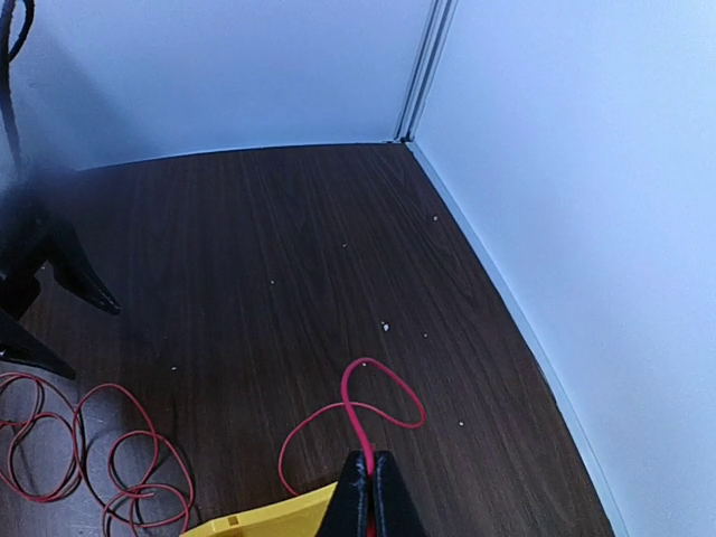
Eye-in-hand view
The spot at pixel (581, 257): less than 0.8 meters from camera? Format: JSON -> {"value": true}
Nearer to camera: the spot at pixel (623, 329), or the spot at pixel (429, 273)? Format: JSON -> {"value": "spot at pixel (623, 329)"}
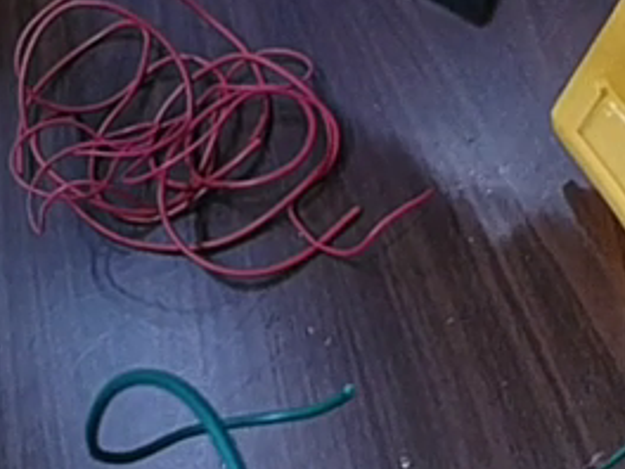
The spot at pixel (415, 434): less than 0.5 meters from camera? Format: JSON -> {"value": true}
Nearer to camera: the spot at pixel (356, 10), or the spot at pixel (327, 226)? Format: JSON -> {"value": "spot at pixel (327, 226)"}
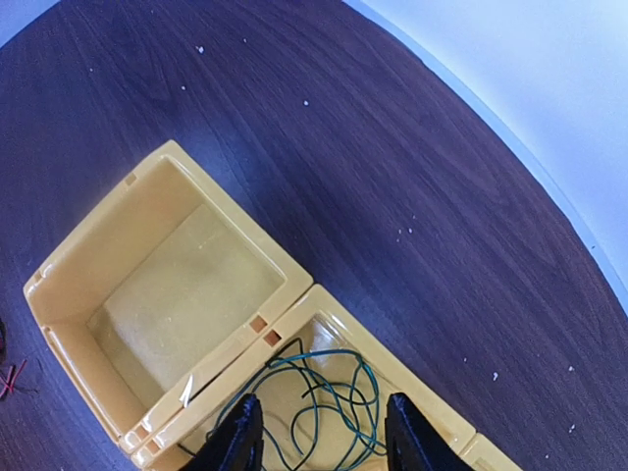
The spot at pixel (247, 183): less than 0.38 meters from camera? Format: JSON -> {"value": true}
Nearer to camera: the spot at pixel (500, 152), or the spot at pixel (227, 358)? Format: JSON -> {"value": "spot at pixel (227, 358)"}
